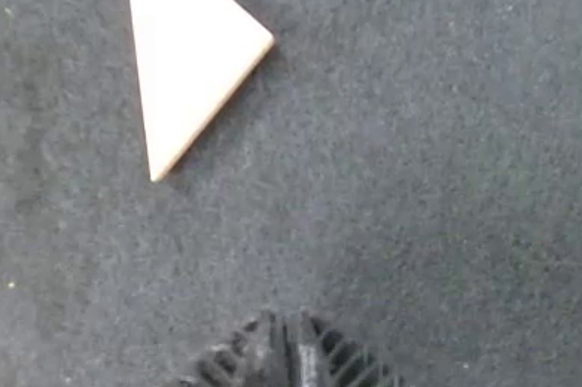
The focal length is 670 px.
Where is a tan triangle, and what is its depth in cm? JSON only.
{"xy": [191, 33], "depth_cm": 12.1}
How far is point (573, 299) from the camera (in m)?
0.139
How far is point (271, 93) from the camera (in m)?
0.131
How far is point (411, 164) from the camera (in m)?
0.134
